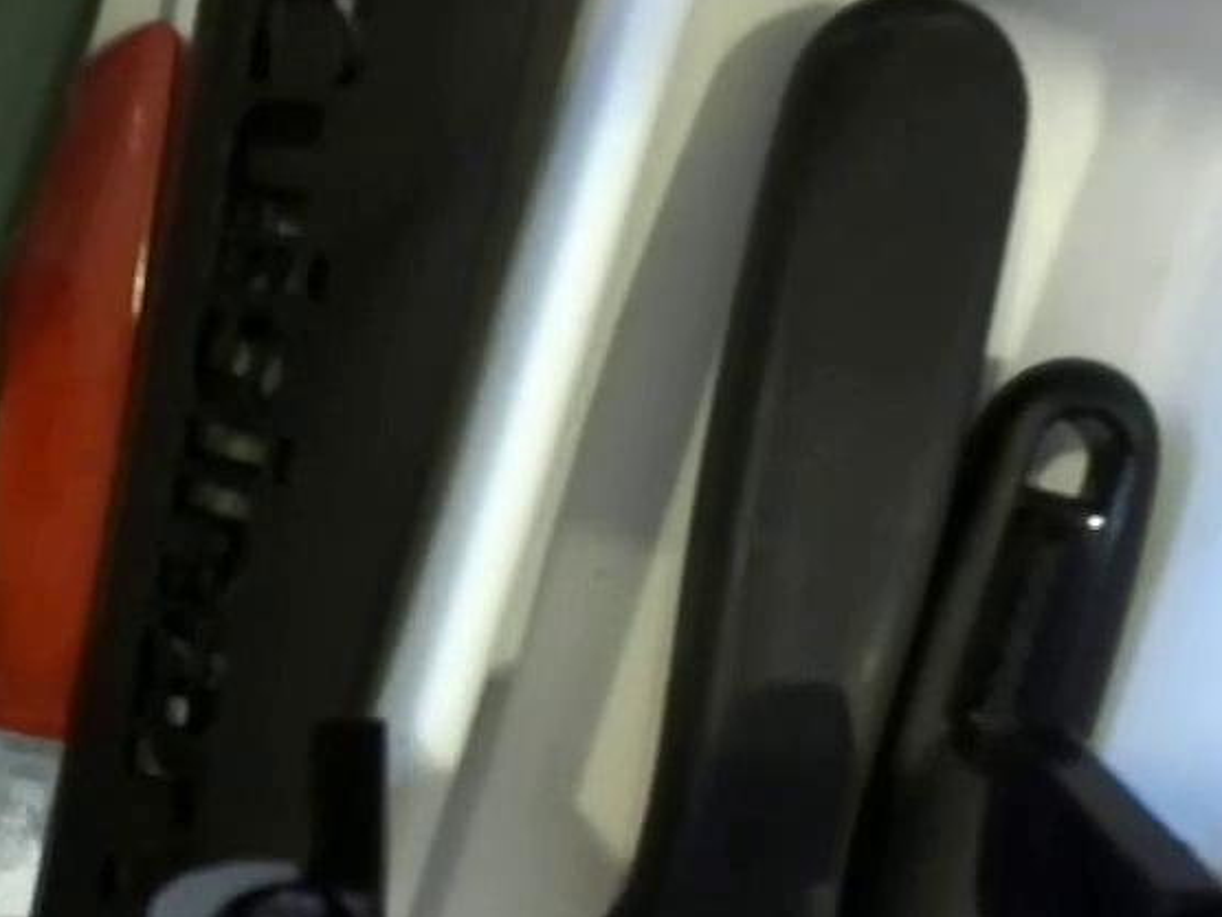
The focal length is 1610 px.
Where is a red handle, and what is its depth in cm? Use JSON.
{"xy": [71, 390], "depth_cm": 19.5}
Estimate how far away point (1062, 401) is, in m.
0.196
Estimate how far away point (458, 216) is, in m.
0.175
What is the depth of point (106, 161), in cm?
19.1
